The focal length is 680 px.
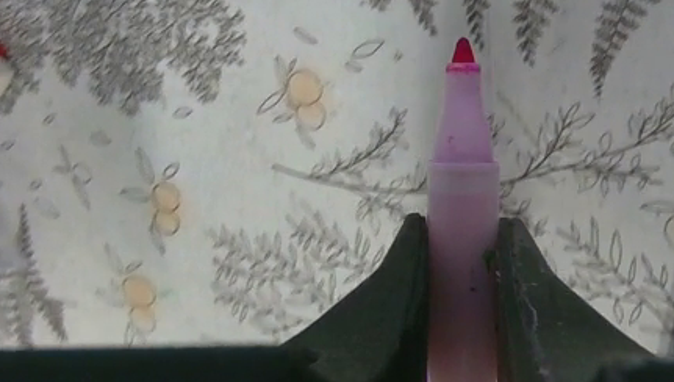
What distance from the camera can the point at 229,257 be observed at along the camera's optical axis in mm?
215

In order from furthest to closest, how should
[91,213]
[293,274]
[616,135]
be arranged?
[91,213] → [293,274] → [616,135]

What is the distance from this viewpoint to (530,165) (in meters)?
0.164

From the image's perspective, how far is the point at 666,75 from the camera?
0.470ft

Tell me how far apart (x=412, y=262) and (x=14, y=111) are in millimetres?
170

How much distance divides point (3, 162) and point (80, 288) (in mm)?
48

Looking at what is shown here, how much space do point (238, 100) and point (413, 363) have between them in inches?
5.14

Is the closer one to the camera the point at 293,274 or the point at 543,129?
the point at 543,129

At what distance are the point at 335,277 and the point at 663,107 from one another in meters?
0.103

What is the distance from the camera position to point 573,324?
84 mm

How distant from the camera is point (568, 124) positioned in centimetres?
15.7

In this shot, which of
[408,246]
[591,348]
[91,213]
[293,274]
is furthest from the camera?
[91,213]

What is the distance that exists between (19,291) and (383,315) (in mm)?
203

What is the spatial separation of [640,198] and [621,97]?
0.025m

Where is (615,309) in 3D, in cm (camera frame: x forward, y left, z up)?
(16.5, -7.1, -3.1)

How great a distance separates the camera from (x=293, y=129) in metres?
0.192

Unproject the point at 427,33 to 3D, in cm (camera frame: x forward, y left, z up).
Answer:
(16.6, -2.3, 3.9)

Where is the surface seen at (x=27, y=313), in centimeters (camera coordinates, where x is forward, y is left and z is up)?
(26.2, 10.5, -4.2)

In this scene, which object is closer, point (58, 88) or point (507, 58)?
point (507, 58)

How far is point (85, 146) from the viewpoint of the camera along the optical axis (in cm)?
22.7

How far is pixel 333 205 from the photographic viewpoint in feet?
0.635

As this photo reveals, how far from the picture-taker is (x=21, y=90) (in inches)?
9.14

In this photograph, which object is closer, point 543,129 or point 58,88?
point 543,129
